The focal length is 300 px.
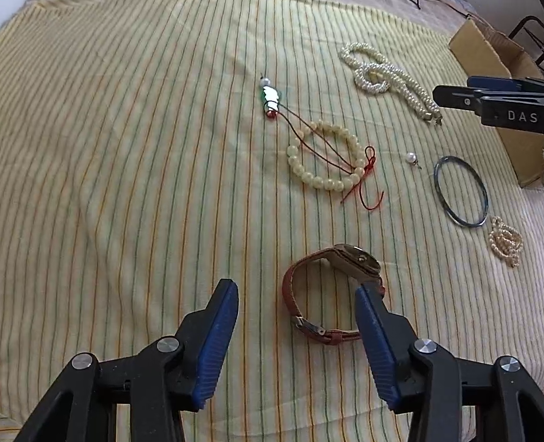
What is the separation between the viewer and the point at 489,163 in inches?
9.93

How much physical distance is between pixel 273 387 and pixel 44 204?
0.182m

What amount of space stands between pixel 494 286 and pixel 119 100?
340 mm

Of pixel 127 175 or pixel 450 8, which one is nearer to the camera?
pixel 127 175

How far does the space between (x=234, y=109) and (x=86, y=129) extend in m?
0.113

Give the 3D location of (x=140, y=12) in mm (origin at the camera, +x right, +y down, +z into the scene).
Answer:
(-143, -215, 235)

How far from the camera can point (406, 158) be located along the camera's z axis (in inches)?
8.81

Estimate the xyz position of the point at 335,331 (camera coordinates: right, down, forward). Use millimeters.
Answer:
(33, 59, 149)

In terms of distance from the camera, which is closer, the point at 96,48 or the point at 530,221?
the point at 96,48

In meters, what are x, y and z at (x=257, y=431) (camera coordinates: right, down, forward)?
(-0.010, 0.116, 0.136)

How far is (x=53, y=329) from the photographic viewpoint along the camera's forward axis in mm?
133

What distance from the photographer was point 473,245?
8.22 inches

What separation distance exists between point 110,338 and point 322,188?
16.4 cm

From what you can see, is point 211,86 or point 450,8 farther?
point 450,8

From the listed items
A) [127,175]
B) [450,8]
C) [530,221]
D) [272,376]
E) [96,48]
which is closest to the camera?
[272,376]

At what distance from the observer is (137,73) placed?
0.204 meters

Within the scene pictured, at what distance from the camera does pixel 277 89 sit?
0.741ft

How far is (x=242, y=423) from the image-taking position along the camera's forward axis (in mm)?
137

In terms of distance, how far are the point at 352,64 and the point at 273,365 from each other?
26.7 cm

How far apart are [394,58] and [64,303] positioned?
14.90 inches

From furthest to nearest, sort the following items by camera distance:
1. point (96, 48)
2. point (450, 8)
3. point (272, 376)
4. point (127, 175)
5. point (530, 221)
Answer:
point (450, 8) > point (530, 221) > point (96, 48) > point (127, 175) > point (272, 376)

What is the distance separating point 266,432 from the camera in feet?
0.447

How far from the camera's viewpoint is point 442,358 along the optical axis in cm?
6.6
